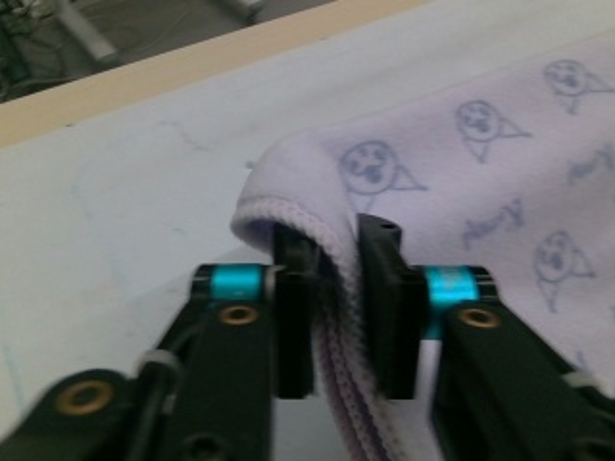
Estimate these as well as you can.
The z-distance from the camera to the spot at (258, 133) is 26.1cm.
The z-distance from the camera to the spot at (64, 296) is 18.9cm.
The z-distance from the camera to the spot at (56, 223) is 21.3cm.
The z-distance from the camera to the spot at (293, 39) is 33.8cm.
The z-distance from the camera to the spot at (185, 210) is 22.2cm.
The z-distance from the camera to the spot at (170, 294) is 19.2cm.
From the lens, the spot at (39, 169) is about 23.5cm away.
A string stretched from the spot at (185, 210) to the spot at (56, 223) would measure 6.7cm.
